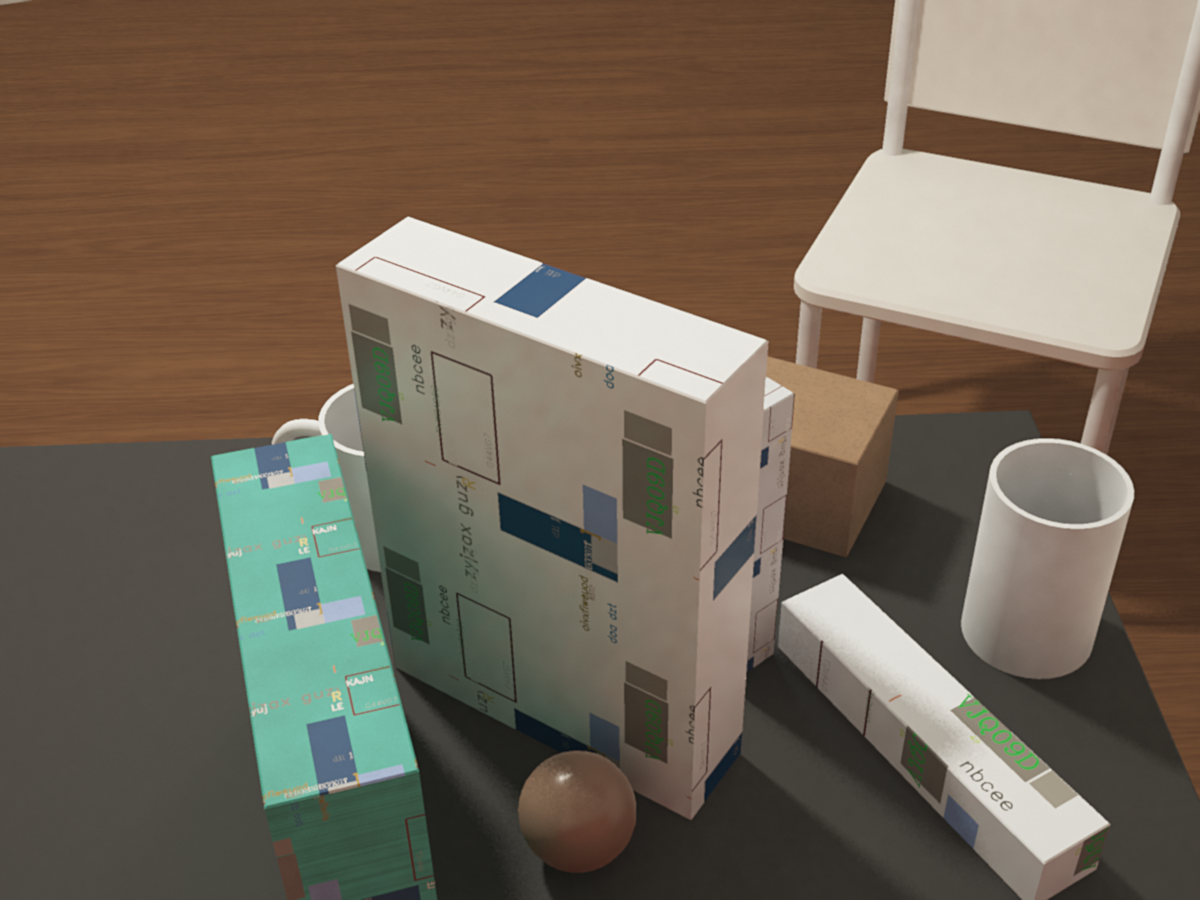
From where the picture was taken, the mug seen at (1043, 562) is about 0.764 metres away.
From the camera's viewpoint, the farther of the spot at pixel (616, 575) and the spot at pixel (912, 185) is the spot at pixel (912, 185).
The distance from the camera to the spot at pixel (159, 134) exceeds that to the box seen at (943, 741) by 2.539 metres.
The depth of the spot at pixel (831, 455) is 0.854 metres.
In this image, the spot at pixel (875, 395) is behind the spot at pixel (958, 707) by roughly 0.145 metres.
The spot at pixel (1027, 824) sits 0.697 metres from the camera.
